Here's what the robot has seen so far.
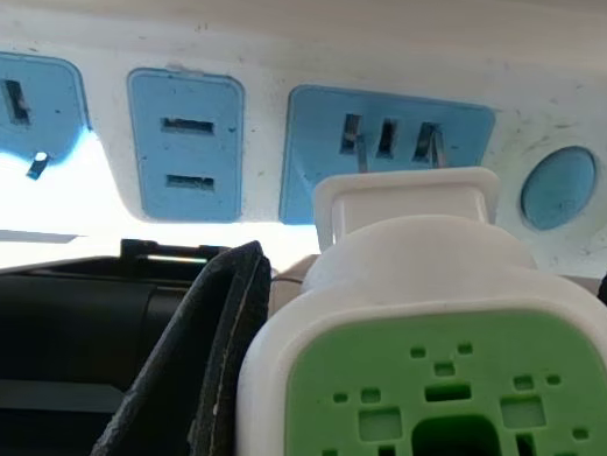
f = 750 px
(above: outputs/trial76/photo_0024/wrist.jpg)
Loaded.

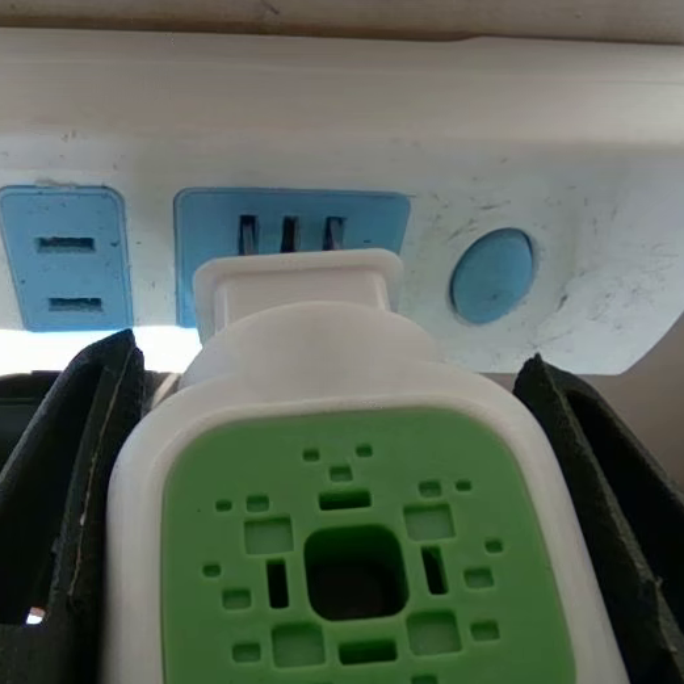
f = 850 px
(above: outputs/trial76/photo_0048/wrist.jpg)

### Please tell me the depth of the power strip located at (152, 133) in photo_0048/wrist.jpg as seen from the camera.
around 15.1 centimeters

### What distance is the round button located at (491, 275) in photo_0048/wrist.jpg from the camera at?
around 17.4 centimeters

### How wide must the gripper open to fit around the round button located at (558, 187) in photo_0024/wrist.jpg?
around 2.3 centimeters

